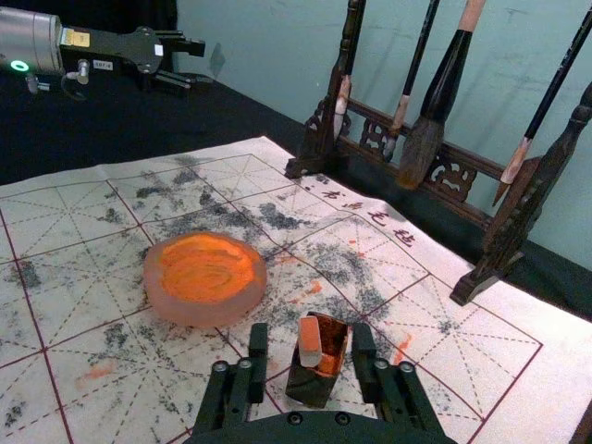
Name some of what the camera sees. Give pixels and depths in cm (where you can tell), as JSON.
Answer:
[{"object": "orange-ended block", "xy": [310, 345]}, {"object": "gridded mat", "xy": [79, 310], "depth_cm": 25.5}, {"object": "dark open box", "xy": [307, 387], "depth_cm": 20.9}]

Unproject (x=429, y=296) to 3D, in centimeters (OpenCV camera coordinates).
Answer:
(11.7, 6.4, 31.3)

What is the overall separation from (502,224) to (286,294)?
0.183 m

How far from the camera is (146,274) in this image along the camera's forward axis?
0.277m

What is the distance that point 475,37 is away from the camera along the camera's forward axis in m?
0.409

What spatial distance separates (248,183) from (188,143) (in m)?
0.140

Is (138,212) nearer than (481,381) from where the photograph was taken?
No

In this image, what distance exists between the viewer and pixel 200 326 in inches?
10.13

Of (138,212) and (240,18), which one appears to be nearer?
(138,212)

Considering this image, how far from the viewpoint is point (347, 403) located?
224mm

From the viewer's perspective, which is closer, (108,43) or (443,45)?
(108,43)

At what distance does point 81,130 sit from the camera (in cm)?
50.7

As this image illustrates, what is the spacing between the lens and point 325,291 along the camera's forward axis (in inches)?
11.72

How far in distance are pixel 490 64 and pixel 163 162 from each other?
1.325 feet

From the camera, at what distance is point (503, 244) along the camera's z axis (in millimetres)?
303

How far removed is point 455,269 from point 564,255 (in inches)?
5.67

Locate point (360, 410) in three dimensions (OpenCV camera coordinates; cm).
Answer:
(4.1, 11.5, 22.2)

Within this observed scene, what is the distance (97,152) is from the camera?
460 millimetres
